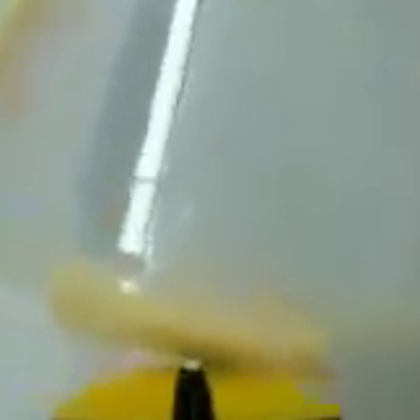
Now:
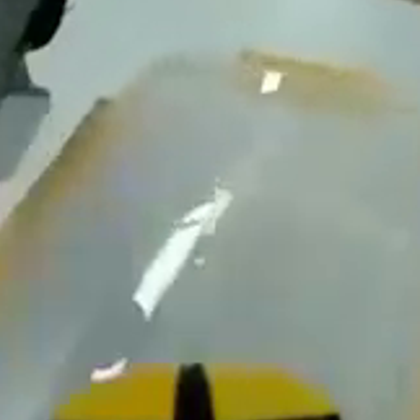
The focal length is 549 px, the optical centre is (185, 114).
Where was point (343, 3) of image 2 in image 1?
out of view
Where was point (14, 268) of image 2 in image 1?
[45, 27]
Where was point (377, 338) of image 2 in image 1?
out of view
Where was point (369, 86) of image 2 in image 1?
out of view
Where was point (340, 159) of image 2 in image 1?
out of view
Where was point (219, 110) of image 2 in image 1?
out of view
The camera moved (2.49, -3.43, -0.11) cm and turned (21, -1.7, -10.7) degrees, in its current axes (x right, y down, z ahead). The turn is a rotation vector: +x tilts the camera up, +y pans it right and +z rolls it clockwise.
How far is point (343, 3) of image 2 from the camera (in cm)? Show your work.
Match in image 1: out of view, so can't triangulate
Depth ≈ 40.4 cm
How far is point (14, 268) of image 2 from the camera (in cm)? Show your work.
Match in image 1: (45, 27)
Lens distortion: too large to triangulate
Depth ≈ 24.8 cm
